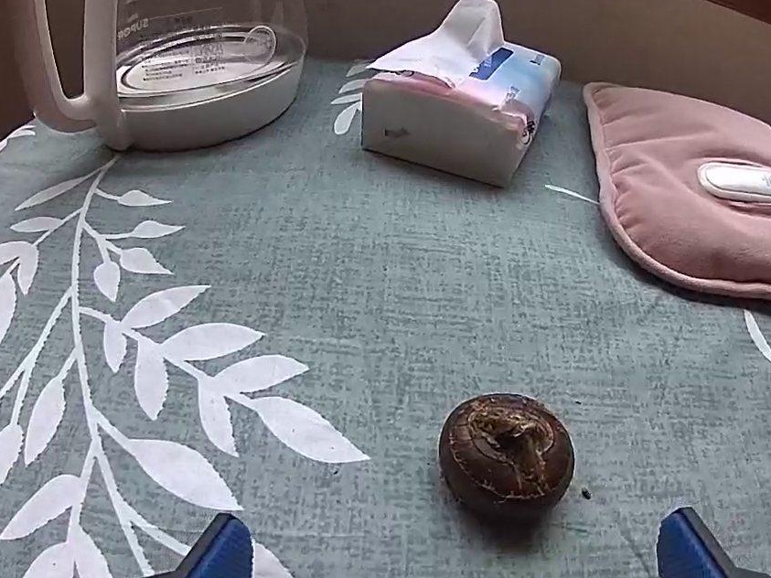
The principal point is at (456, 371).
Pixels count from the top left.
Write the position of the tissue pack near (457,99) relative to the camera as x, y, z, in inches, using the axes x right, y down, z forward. (0.1, -5.4, 10.8)
